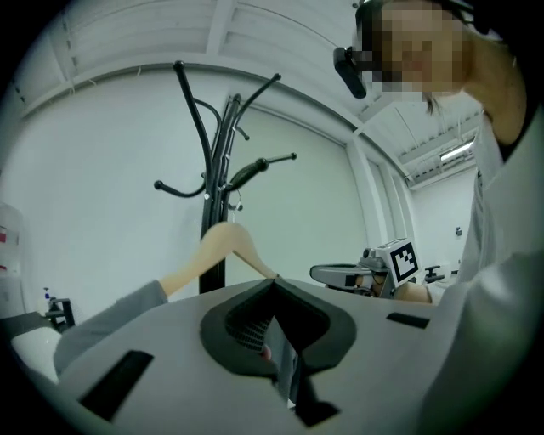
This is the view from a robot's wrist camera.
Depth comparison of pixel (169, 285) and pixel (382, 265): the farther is pixel (382, 265).
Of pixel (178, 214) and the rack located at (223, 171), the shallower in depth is the rack located at (223, 171).
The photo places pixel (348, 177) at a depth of 1.359 m.
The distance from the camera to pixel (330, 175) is 1.205 m.
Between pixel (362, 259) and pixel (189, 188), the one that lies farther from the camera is pixel (189, 188).
